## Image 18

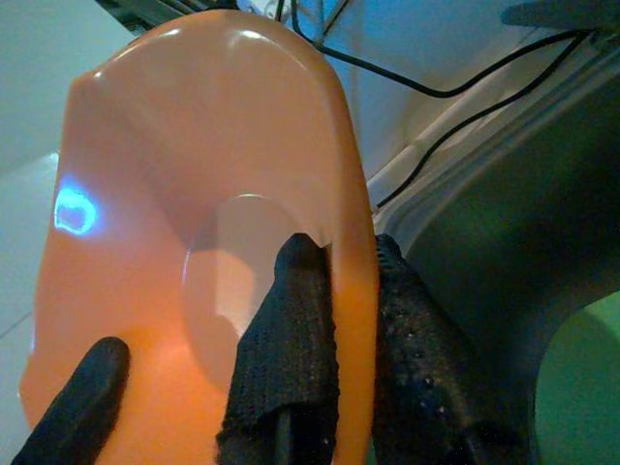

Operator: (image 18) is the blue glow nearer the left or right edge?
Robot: left
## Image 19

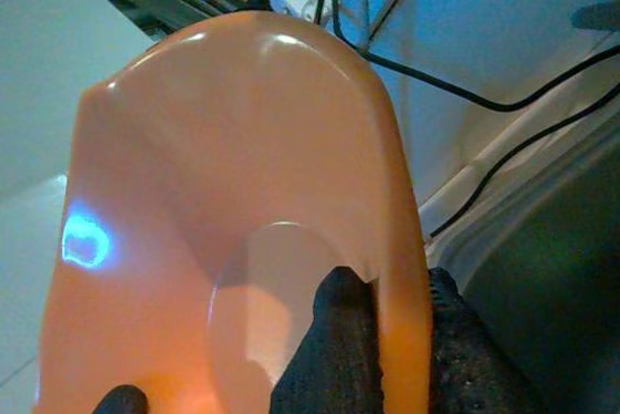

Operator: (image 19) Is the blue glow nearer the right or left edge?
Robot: left
